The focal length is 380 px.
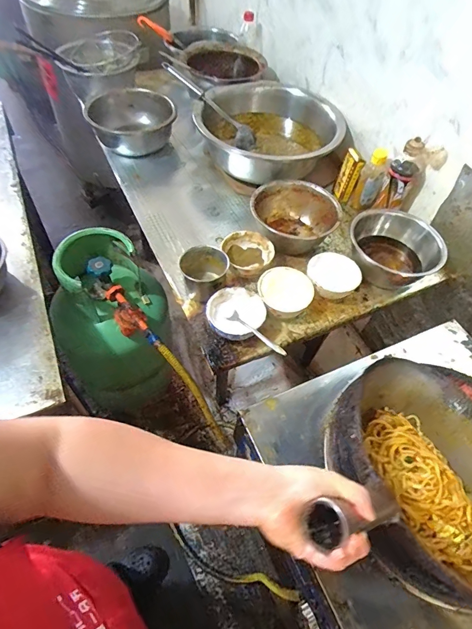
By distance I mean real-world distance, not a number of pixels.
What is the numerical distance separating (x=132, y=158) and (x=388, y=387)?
84.5 centimetres

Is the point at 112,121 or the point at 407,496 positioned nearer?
the point at 407,496

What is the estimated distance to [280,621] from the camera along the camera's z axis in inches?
41.30

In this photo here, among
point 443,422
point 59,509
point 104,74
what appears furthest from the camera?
point 104,74

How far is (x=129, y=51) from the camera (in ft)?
3.593

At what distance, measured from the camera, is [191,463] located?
0.334m

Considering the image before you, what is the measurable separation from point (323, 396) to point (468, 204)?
19.46 inches

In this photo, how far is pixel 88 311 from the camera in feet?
2.932

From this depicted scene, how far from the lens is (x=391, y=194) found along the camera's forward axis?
87.7 centimetres

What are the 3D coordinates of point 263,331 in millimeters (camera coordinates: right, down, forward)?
(55, 33, 754)

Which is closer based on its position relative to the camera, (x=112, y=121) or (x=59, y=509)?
(x=59, y=509)

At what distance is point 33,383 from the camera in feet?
2.157

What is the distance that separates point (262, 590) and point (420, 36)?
4.639 feet

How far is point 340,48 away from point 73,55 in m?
0.766

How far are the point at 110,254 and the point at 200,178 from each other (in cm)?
31.2

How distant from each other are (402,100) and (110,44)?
865 mm

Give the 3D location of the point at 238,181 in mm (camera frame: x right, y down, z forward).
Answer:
(7, -353, 1013)

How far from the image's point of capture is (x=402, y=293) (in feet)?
2.801

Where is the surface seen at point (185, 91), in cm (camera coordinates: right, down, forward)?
(-16.1, -70.9, 121.1)

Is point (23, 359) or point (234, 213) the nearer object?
point (23, 359)

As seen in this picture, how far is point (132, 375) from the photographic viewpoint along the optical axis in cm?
109.0

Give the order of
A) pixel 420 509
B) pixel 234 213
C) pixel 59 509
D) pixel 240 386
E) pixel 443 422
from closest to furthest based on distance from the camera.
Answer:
pixel 59 509 < pixel 420 509 < pixel 443 422 < pixel 234 213 < pixel 240 386

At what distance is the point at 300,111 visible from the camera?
1022mm
